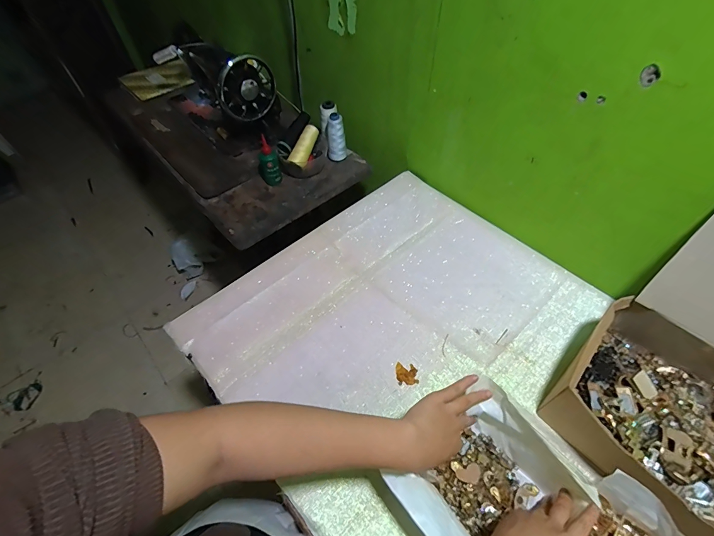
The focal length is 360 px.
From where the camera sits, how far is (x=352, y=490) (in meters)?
0.471

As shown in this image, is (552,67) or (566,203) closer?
(552,67)

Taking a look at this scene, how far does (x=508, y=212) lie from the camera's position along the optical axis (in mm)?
703

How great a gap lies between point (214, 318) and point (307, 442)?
1.230 ft

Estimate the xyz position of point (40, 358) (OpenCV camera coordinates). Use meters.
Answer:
(-1.231, 0.351, 1.380)

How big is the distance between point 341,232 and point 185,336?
34.6 cm

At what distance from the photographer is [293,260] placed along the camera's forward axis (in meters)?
0.696

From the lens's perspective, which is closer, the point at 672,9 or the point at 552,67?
the point at 672,9

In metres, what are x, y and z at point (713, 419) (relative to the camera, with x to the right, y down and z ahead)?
(0.470, 0.200, 0.470)

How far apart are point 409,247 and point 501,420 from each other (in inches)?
14.07

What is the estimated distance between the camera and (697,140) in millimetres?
424

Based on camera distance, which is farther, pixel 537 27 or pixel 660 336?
pixel 660 336

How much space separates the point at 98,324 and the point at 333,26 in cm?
140.5

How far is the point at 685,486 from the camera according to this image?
16.40 inches

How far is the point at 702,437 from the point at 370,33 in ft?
2.766

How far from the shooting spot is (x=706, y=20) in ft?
1.211

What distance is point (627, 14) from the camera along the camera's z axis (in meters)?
0.407

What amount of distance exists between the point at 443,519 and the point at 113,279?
165.1 cm

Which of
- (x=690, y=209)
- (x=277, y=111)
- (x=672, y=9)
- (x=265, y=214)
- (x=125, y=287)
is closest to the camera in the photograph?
(x=672, y=9)

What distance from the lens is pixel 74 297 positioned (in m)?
1.484

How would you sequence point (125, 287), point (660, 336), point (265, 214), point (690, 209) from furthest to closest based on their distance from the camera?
point (125, 287), point (265, 214), point (660, 336), point (690, 209)

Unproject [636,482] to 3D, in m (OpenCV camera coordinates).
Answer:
(0.308, 0.237, 0.393)

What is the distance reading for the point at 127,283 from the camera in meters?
1.541
